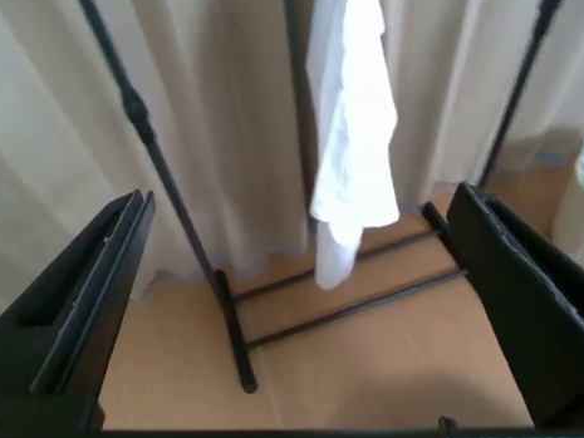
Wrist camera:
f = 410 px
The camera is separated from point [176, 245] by 124.5 cm.
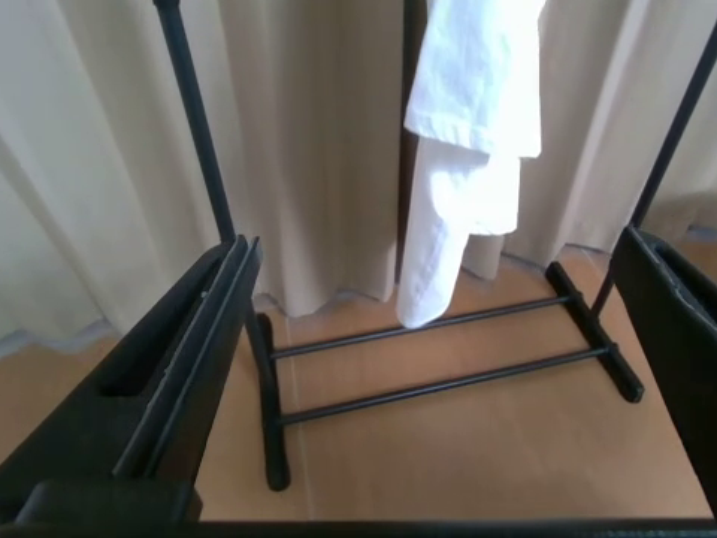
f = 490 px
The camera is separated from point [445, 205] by 55.8 cm.
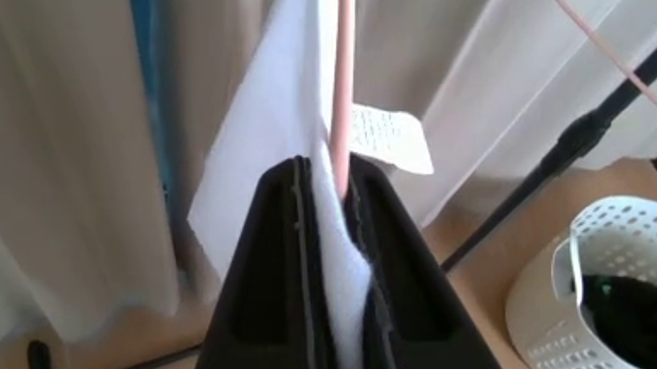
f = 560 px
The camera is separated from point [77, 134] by 68.4 cm.
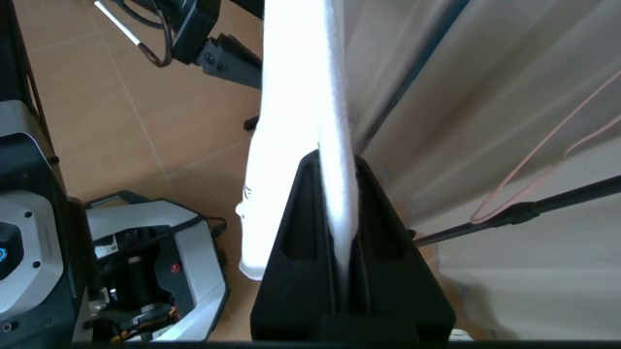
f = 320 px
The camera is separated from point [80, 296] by 37.6 cm.
